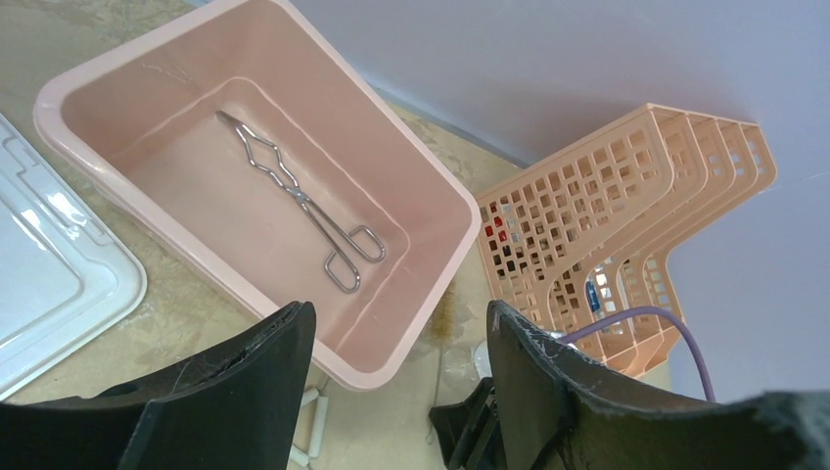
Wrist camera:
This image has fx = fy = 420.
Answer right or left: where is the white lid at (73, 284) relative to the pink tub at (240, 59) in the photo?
Left.
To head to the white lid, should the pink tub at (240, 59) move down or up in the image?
Down.
